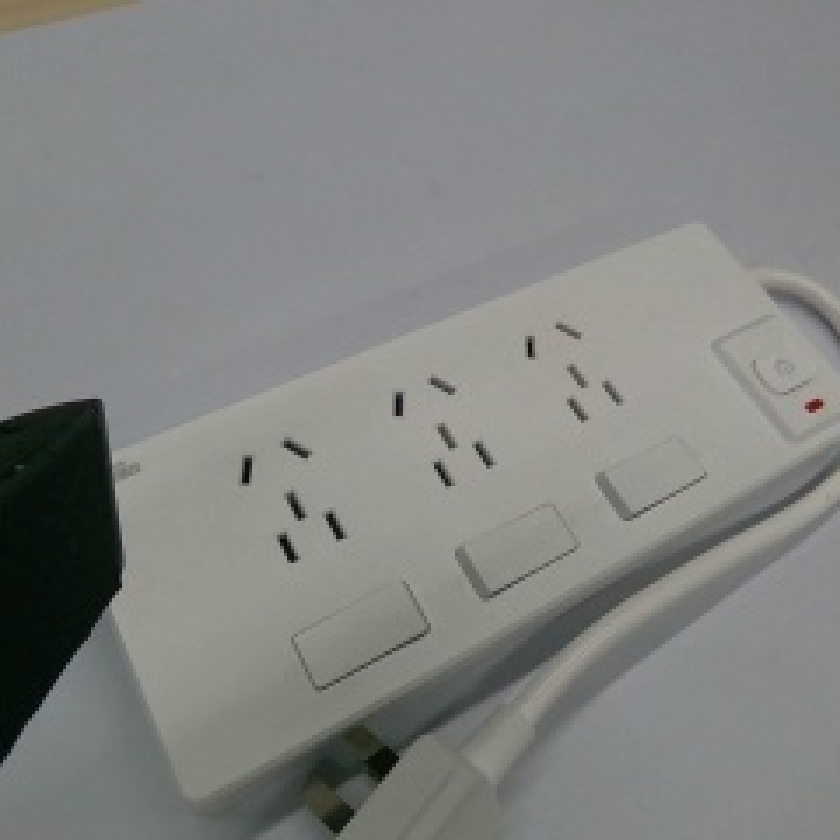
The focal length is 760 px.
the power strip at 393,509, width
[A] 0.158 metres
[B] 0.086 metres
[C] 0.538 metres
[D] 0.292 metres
B
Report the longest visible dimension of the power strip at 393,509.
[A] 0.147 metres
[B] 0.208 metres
B
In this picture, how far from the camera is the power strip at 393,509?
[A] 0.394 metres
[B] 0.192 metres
B
